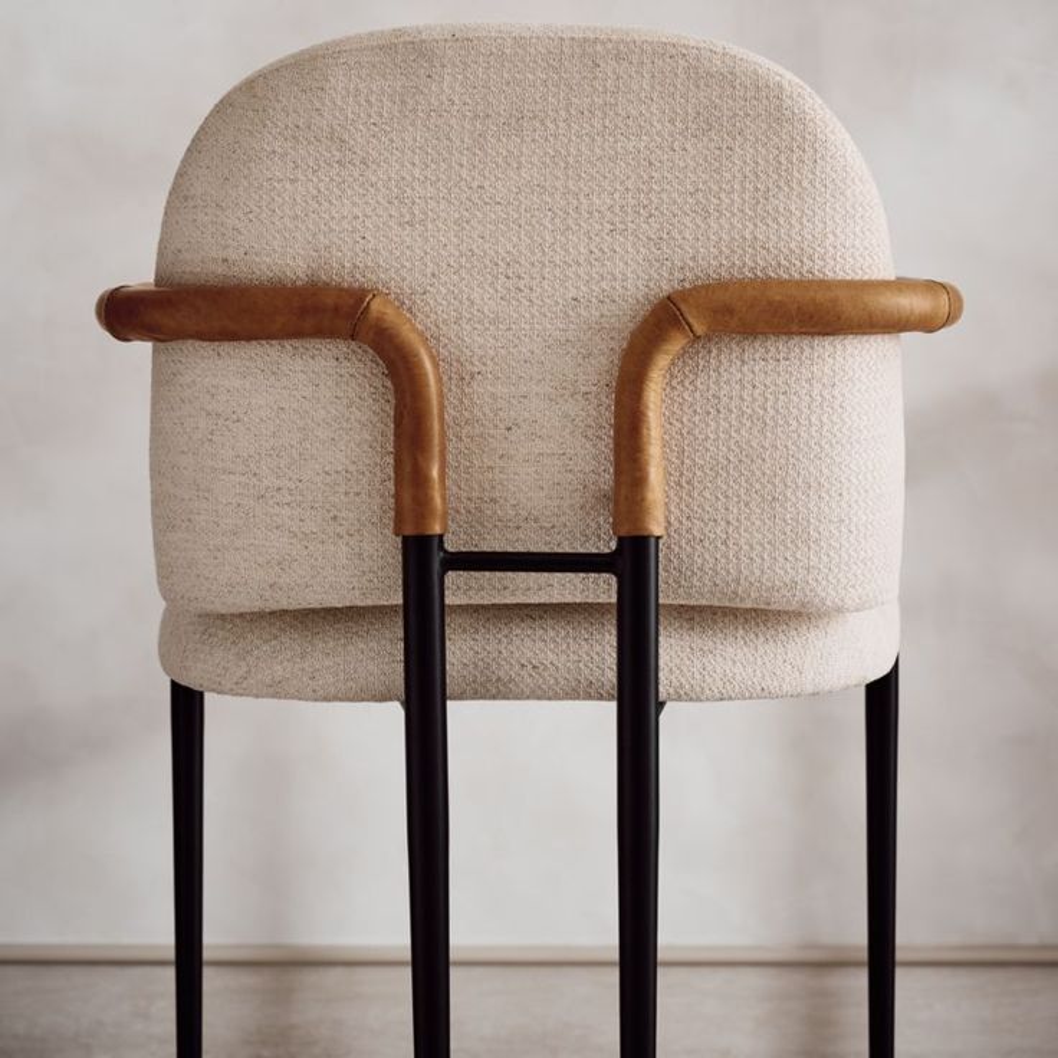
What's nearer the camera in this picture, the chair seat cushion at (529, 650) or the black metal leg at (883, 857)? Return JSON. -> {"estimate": "chair seat cushion"}
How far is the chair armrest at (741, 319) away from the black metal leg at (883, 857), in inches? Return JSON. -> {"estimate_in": 23.8}
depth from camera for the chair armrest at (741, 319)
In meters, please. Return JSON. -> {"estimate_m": 1.273}
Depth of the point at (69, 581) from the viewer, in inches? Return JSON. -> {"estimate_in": 82.2}
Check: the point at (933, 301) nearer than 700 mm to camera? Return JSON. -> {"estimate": false}
